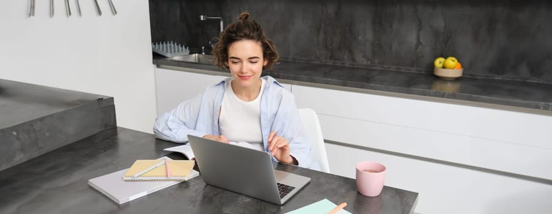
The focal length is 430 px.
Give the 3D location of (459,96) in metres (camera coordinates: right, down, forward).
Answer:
(0.90, -0.05, 2.12)

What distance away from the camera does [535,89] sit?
225 centimetres

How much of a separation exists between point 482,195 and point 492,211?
0.10 m

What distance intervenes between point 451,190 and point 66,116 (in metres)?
1.88

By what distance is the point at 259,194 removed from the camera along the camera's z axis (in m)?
1.07

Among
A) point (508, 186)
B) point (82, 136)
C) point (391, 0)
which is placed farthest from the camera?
point (391, 0)

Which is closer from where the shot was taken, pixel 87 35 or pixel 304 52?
pixel 87 35

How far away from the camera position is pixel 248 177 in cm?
105

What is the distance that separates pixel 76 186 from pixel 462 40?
2.28m

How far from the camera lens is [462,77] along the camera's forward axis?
8.43 ft

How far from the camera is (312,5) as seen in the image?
2.99m

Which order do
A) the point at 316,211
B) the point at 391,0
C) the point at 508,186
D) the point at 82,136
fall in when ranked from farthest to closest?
1. the point at 391,0
2. the point at 508,186
3. the point at 82,136
4. the point at 316,211

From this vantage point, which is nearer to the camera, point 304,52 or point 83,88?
point 83,88

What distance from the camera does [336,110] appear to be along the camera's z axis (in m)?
2.47

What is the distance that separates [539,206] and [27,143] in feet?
7.22

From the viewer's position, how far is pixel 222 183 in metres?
1.12

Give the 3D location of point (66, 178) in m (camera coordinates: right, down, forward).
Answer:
(-0.58, 0.20, 1.19)

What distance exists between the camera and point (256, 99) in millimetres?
1631

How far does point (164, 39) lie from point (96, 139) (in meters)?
2.17

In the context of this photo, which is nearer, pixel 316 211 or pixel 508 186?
pixel 316 211

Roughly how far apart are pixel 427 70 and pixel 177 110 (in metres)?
1.72

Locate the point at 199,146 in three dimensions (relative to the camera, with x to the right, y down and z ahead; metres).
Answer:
(-0.20, 0.10, 1.10)

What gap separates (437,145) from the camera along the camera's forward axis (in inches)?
87.8
